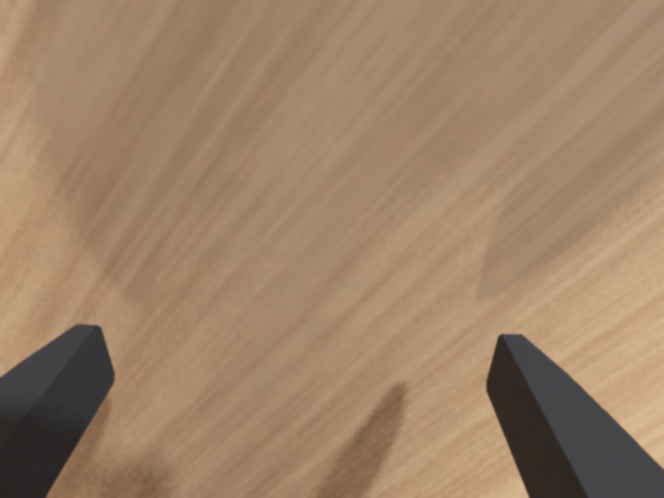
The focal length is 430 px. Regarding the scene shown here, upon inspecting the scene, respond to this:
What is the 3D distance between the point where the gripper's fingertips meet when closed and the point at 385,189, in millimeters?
38

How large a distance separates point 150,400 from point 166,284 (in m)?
0.038

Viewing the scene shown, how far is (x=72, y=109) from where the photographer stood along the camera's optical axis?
0.263 ft

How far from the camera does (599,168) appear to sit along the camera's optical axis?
3.47 inches

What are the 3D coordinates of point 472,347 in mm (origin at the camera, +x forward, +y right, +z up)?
(110, 36, -25)

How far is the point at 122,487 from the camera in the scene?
5.20 inches

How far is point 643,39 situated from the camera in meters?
0.077

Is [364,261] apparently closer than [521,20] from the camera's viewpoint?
No

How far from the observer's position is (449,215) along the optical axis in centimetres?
9.2

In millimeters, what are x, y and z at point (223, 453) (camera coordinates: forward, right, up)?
(126, -32, -60)

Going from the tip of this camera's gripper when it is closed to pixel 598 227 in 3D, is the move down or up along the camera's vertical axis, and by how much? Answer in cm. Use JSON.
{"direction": "up", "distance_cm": 2.6}

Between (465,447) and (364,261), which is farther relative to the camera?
(465,447)

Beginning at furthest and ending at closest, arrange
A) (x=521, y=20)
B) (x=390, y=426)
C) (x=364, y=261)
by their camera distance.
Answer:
(x=390, y=426)
(x=364, y=261)
(x=521, y=20)

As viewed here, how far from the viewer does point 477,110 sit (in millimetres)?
82

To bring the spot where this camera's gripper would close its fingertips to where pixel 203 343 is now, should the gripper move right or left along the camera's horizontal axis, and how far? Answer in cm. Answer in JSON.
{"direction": "left", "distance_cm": 2.6}

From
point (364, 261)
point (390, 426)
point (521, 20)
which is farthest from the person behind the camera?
point (390, 426)

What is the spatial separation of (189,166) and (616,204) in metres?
0.090

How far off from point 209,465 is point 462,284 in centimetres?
9.2

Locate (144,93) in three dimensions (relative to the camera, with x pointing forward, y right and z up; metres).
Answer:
(0.079, -0.035, 0.029)

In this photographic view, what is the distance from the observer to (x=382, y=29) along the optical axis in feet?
0.247

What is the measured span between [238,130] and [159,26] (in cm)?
2.1

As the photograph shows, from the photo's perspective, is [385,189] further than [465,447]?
No

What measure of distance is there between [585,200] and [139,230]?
9.6cm

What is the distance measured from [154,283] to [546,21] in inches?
3.73

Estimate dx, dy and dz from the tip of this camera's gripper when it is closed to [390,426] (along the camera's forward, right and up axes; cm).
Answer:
(3.7, 2.3, -3.0)

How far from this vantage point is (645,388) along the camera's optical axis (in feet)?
0.388

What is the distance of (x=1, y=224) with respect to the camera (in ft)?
0.297
